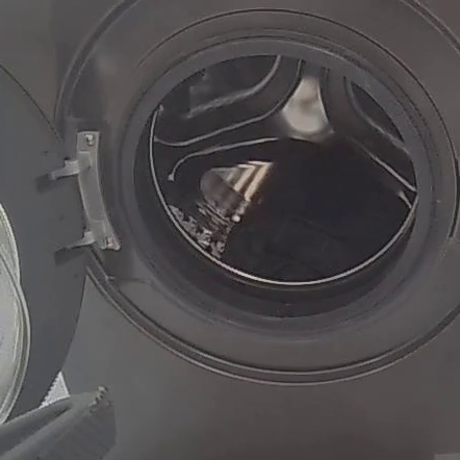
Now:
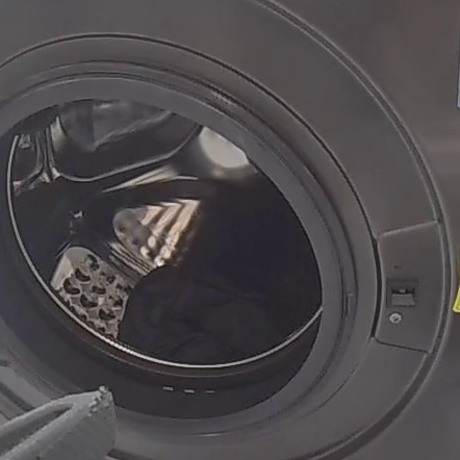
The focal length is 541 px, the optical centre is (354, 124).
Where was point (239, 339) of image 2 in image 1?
[327, 265]
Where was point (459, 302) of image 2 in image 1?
out of view
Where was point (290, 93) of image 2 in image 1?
[404, 52]
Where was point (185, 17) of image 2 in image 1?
out of view
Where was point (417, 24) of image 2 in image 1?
out of view
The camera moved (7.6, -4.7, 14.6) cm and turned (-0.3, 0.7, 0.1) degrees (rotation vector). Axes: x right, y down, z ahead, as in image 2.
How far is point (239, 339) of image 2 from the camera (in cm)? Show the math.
Match in image 1: (327, 265)
Lens distortion: too large to triangulate
Estimated depth ≈ 53.6 cm
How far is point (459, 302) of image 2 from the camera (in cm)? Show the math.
Match in image 1: out of view, so can't triangulate
Estimated depth ≈ 36.1 cm
